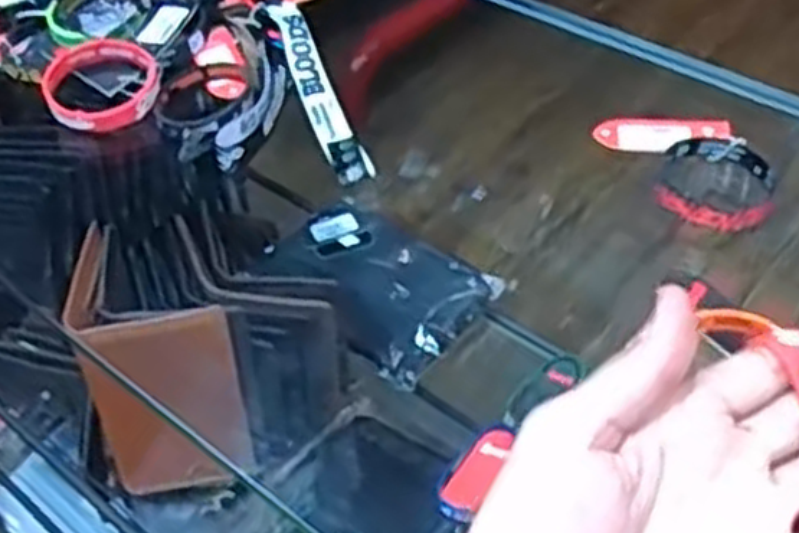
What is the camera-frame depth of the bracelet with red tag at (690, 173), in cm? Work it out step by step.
Opposite edges: (617, 117), (736, 233)
True span across the line of sight ≈ 9.2 cm
Span in pixels = sqrt((736 - 617)^2 + (233 - 117)^2) = 166 px
Focal length ≈ 1030 px
Depth = focal length * true span / span in pixels = 1030 * 9.2 / 166 = 57.1 cm
